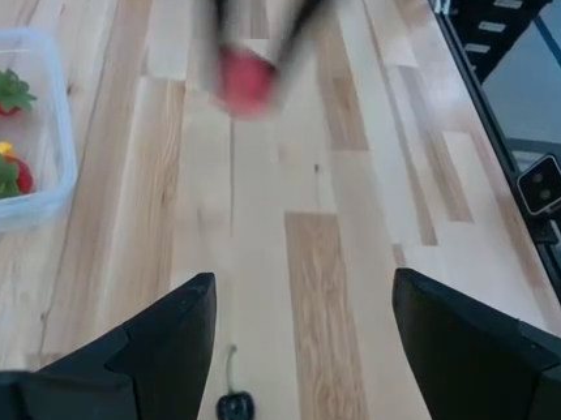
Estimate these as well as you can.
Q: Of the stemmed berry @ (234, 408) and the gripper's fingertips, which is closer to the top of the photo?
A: The gripper's fingertips.
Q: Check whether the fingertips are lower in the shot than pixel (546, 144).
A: Yes.
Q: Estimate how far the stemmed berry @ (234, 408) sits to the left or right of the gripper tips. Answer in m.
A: 0.03 metres left.
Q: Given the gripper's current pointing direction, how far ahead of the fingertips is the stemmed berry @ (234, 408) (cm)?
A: 11 centimetres.
